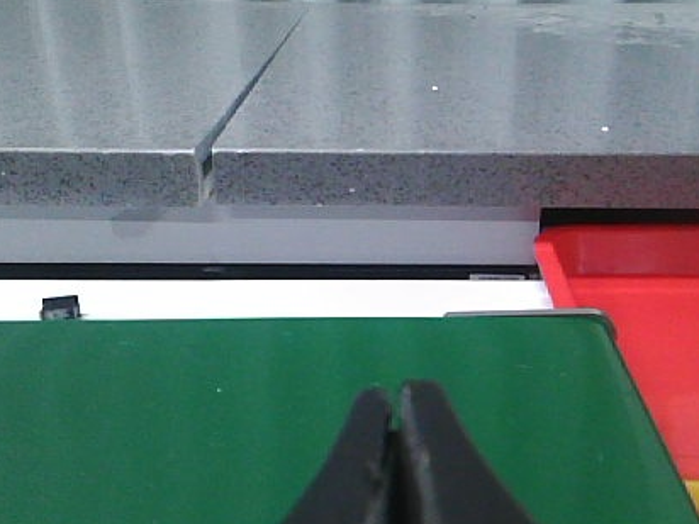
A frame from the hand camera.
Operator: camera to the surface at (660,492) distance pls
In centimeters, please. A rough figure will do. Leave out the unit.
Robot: 28
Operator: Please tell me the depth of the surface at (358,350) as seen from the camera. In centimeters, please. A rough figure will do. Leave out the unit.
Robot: 37
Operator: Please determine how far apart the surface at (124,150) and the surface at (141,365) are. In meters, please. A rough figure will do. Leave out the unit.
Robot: 0.21
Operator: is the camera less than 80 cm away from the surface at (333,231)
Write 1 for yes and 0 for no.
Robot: 1
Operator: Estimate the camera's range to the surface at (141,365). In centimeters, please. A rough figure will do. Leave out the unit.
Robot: 36
